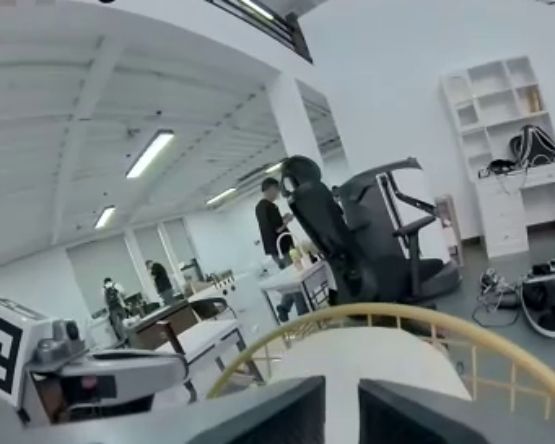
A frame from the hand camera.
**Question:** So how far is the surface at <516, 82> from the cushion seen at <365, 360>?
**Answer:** approx. 9.5 ft

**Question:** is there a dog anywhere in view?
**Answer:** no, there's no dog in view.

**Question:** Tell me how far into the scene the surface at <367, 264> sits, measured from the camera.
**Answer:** approx. 3.2 ft

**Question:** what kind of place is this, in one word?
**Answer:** workshop

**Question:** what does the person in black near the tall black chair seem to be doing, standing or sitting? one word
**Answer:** standing

